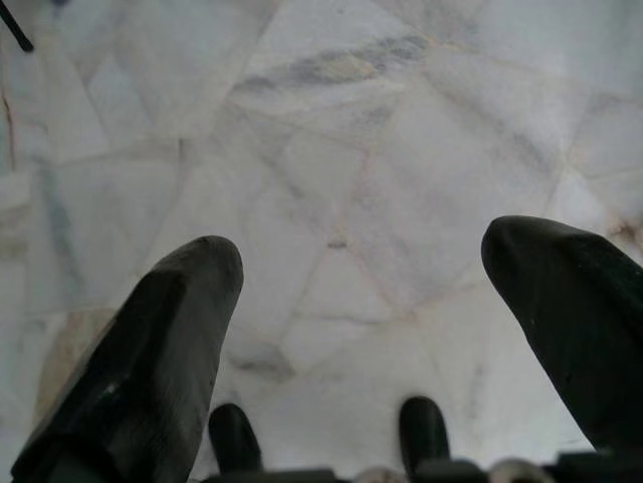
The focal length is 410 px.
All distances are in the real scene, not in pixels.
Measured point to point, the spot at x=241, y=213 and the spot at x=416, y=245 are 31.9 cm apart.
The scene depth at the spot at x=72, y=349 is 78.7 cm.
The range from the camera to the spot at x=355, y=140 is 74.4 cm.
